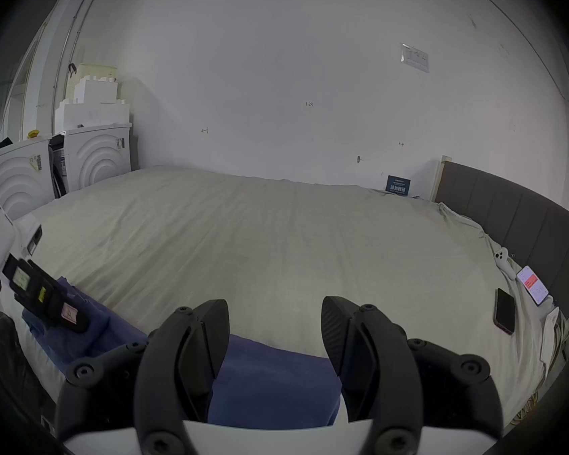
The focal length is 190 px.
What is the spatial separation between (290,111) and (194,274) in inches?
40.04

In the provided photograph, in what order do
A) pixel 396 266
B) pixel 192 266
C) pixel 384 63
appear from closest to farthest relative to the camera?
pixel 192 266
pixel 396 266
pixel 384 63

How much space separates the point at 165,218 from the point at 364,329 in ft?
1.76

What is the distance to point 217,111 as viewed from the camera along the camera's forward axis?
98.4cm

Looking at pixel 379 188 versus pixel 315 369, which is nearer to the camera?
pixel 315 369

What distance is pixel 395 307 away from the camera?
0.28m

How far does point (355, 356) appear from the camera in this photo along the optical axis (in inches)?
2.74

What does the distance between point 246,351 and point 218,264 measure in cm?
17.9

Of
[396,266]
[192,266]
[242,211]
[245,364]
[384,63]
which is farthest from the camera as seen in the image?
[384,63]

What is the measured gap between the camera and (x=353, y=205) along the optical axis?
737mm

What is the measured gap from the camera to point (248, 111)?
3.209 feet

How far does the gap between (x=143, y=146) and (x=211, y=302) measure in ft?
5.16

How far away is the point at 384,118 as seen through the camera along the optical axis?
0.93 m

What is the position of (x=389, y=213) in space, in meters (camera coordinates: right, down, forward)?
(0.423, -0.050, 0.693)

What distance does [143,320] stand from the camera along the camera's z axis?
0.673 ft

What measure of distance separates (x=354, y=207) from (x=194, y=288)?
62.6 cm

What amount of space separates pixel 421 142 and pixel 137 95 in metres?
2.07

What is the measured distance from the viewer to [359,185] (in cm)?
112.0

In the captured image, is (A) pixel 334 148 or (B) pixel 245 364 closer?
(B) pixel 245 364

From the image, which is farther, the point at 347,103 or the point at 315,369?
the point at 347,103

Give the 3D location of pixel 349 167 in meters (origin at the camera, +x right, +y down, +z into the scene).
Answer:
(0.400, -0.358, 1.082)

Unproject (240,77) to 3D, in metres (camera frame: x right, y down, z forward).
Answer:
(-0.257, -0.891, 0.883)

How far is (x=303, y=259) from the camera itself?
15.51 inches
